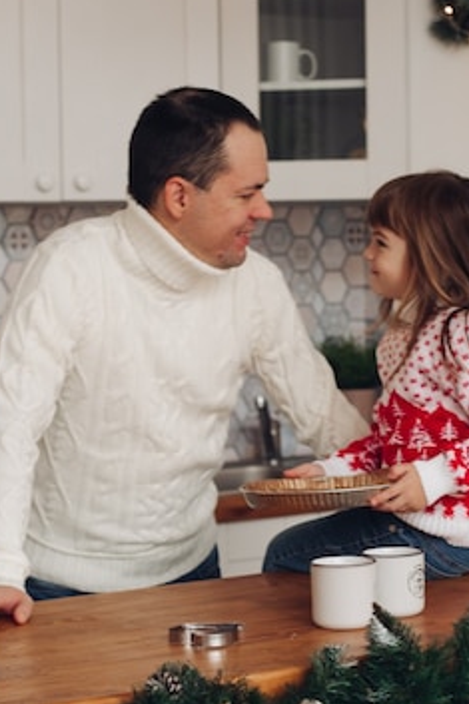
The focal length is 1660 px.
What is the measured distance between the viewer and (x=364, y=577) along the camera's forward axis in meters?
2.02

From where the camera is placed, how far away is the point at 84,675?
5.94 ft

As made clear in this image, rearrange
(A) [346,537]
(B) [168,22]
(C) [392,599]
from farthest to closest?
(B) [168,22]
(A) [346,537]
(C) [392,599]

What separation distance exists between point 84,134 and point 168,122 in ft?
3.35

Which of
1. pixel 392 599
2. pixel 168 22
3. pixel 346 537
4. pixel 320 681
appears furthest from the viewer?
pixel 168 22

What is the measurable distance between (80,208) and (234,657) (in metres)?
2.27

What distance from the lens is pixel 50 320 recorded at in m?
2.60

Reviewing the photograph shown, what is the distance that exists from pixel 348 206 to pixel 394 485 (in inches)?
84.6

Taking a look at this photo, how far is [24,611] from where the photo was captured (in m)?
2.13

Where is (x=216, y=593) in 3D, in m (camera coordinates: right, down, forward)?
(-0.03, 0.34, 2.31)

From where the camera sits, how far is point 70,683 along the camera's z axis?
1774 millimetres

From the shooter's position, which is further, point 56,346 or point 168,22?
point 168,22

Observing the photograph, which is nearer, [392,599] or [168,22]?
[392,599]

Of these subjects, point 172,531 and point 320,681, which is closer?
point 320,681

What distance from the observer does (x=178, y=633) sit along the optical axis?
1.99 m

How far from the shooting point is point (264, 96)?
3.81 m

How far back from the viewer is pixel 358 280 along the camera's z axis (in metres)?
4.39

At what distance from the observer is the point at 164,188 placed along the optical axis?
2.68 m

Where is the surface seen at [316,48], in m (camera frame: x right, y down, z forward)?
(0.19, -0.69, 3.83)

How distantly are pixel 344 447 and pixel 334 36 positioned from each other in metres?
1.33

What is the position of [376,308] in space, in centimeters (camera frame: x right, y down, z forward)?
(37, -11, 436)

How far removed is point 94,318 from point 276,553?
48 cm

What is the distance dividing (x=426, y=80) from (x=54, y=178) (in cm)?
90
